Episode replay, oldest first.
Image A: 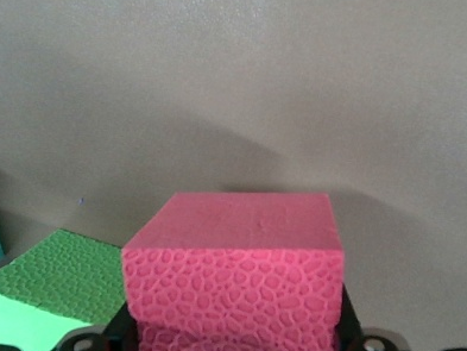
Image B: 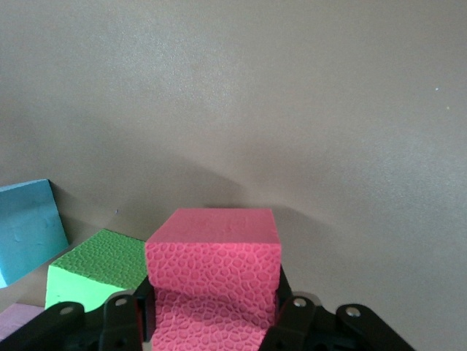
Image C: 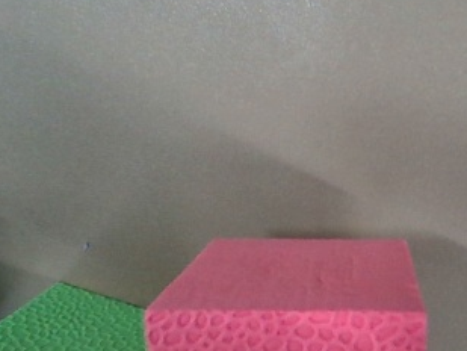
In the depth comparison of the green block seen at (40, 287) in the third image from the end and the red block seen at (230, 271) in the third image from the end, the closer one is the red block.
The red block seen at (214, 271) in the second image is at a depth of thirteen centimetres.
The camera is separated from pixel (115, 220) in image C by twenty-three centimetres.
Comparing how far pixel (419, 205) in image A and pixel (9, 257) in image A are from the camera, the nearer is pixel (419, 205) in image A.
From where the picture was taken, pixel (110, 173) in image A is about twenty-three centimetres away.
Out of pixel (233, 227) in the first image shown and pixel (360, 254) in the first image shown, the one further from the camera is pixel (360, 254) in the first image shown.
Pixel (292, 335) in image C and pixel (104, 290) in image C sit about thirteen centimetres from each other.
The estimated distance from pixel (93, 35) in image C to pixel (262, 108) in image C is seven centimetres.
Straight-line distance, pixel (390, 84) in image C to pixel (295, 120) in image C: four centimetres.
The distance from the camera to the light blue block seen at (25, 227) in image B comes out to twenty centimetres.
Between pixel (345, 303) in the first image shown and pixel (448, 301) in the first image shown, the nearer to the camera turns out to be pixel (345, 303) in the first image shown.
